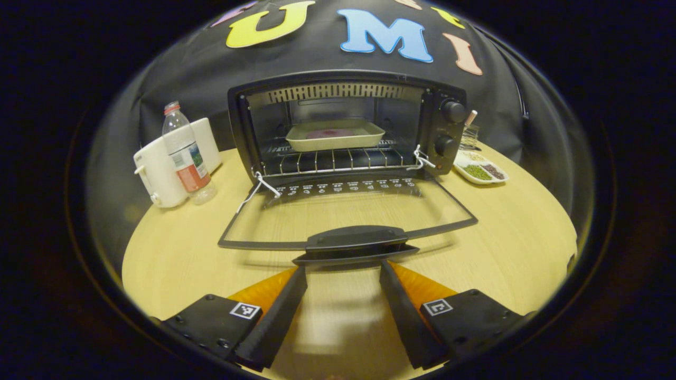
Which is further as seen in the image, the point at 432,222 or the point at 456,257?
the point at 432,222

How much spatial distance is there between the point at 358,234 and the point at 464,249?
151mm

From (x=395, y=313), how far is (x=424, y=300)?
24mm

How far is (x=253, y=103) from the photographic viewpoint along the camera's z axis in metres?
0.185

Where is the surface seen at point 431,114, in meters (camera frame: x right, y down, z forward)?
(0.140, -0.135, 0.199)

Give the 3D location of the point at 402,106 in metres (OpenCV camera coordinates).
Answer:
(0.121, -0.187, 0.264)

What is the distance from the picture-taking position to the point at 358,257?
14.1cm

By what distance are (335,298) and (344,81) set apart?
27.6cm

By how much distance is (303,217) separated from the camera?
0.765ft

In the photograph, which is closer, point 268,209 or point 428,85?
point 428,85

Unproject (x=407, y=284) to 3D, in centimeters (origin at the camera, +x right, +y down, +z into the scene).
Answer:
(5.0, 7.4, 9.7)

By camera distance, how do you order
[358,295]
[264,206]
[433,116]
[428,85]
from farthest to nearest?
[264,206] > [433,116] > [428,85] > [358,295]

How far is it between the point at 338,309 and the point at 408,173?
25.3cm

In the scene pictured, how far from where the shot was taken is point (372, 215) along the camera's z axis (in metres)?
0.230

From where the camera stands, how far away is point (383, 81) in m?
0.164

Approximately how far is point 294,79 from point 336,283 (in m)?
0.264

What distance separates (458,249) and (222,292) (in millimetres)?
296

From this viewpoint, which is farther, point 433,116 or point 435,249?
point 433,116

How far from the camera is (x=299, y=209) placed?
0.811 feet

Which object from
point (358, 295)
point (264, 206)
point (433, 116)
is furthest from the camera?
point (264, 206)

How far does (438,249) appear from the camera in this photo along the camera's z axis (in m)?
0.171

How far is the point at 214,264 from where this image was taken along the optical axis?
0.530 ft

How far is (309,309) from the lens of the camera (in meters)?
0.124
